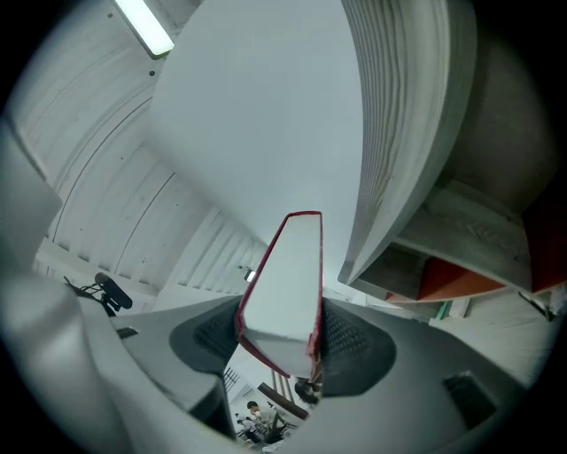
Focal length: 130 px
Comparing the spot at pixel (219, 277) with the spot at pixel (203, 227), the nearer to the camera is the spot at pixel (203, 227).
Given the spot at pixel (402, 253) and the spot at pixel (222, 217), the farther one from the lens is the spot at pixel (222, 217).
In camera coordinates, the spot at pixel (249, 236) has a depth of 6.9ft.
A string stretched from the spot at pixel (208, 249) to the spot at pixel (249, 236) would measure 2.2ft.
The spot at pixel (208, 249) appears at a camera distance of 5.2ft.
